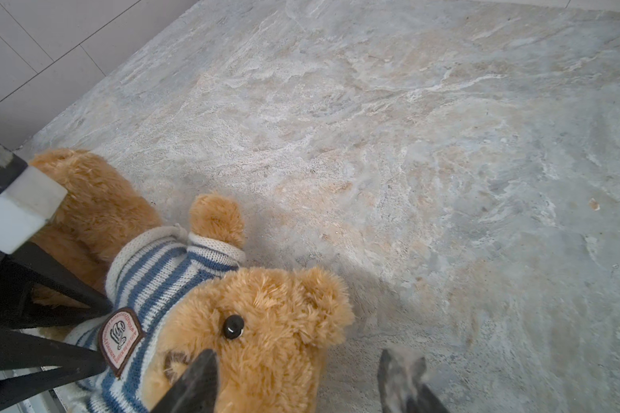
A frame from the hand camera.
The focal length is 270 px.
> With 12 o'clock as straight ahead, which is closer to the direction of the blue-and-white striped sweater seen at [167, 260] for a viewer at the camera looking where it looks: 3 o'clock or 9 o'clock?
9 o'clock
> Which way, left or right, should the blue-and-white striped sweater seen at [167, 260] be pushed, as seen from the camera, to bring it to the middle of the picture?
right
